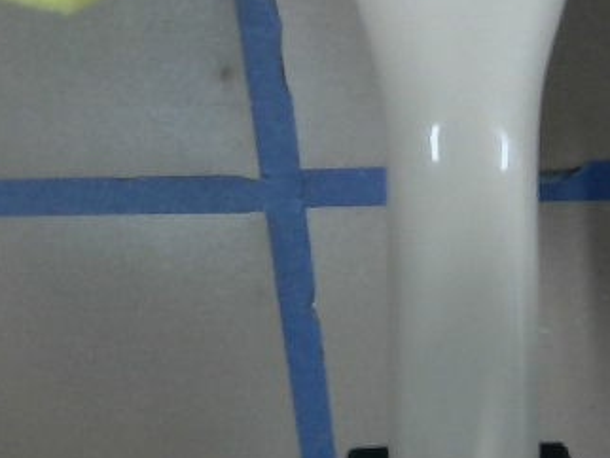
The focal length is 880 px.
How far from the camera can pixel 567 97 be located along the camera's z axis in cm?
18.6

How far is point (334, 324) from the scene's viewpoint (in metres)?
0.223

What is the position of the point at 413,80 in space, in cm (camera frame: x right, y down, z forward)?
(1.6, -2.2, 12.7)

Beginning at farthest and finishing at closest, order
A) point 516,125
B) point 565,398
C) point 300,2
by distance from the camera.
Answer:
point 565,398, point 300,2, point 516,125

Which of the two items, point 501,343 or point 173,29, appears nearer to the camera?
point 501,343

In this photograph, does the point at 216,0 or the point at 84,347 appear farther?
the point at 84,347

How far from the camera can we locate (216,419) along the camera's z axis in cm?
24.4

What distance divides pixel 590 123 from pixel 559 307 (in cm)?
4.7

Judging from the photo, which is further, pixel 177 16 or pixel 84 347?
pixel 84 347

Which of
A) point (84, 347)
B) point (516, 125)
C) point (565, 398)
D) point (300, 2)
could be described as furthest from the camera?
point (84, 347)

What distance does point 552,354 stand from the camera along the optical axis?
0.215 meters

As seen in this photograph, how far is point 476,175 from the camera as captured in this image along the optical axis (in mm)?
126

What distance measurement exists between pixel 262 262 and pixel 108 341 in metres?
0.050

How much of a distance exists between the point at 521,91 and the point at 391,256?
3.1 centimetres

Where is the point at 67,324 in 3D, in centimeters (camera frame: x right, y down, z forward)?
(-6.2, 2.5, 24.0)

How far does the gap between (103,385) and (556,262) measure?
0.413 ft

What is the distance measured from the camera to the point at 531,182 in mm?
129

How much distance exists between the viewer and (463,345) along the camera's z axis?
128mm

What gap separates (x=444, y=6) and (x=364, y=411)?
0.136 metres

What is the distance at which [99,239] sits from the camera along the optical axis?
0.741 ft

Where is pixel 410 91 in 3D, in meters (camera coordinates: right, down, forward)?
(0.015, -0.020, 0.128)

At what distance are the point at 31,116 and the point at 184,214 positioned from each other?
43 mm

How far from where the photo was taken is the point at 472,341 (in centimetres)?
12.8
